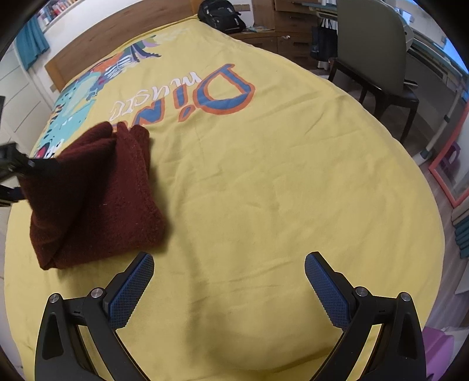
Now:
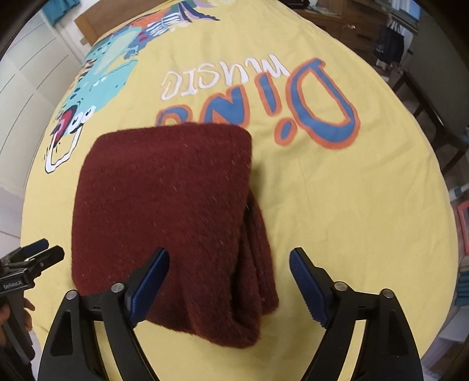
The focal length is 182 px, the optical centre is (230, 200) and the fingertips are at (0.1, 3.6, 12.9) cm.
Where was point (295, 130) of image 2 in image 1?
[193, 110]
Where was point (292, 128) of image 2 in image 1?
[190, 110]
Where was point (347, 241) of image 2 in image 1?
[243, 170]
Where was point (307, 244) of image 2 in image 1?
[202, 179]
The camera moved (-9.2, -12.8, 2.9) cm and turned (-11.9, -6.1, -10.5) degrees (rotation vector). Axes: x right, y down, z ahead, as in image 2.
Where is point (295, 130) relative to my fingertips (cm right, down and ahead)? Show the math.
In image 1: (193, 110)
Lens distortion: too large to triangulate
Depth by eye: about 23.1 cm
Right of the camera: about 9.2 cm
Down from the camera: about -9.8 cm
Offset = (right, down, depth) - fingertips = (9.2, -9.8, 23.1) - (0.1, 3.6, 12.9) = (9.1, -13.4, 10.2) cm
Between the fingers? no
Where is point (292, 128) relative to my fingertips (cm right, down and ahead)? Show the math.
In image 1: (190, 110)
Lens distortion: too large to triangulate
Depth by eye: about 23.3 cm
Right of the camera: about 8.7 cm
Down from the camera: about -10.2 cm
Offset = (right, down, depth) - fingertips = (8.7, -10.2, 23.3) - (0.1, 3.6, 12.9) = (8.6, -13.8, 10.4) cm
Between the fingers? no
